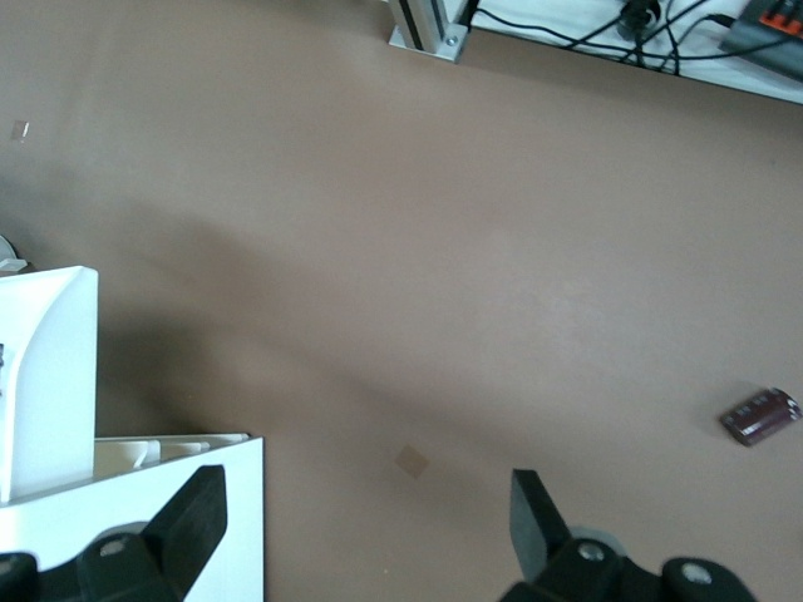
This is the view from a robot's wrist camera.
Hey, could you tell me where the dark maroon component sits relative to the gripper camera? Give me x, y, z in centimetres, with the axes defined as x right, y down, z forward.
30.4, 9.6, 41.0

